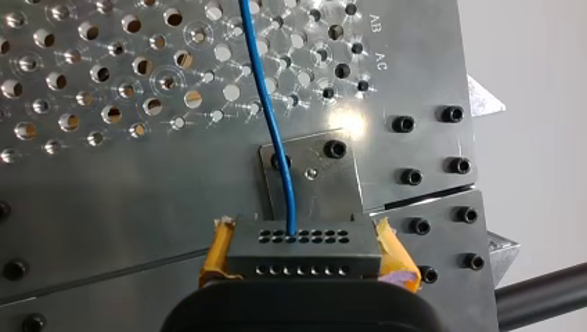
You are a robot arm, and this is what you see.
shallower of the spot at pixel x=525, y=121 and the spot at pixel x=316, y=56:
spot at pixel x=316, y=56
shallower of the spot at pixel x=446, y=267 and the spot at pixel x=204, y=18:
spot at pixel x=204, y=18
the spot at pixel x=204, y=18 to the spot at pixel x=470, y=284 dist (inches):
8.4
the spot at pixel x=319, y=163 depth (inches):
8.8
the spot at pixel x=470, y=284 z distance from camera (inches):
10.0
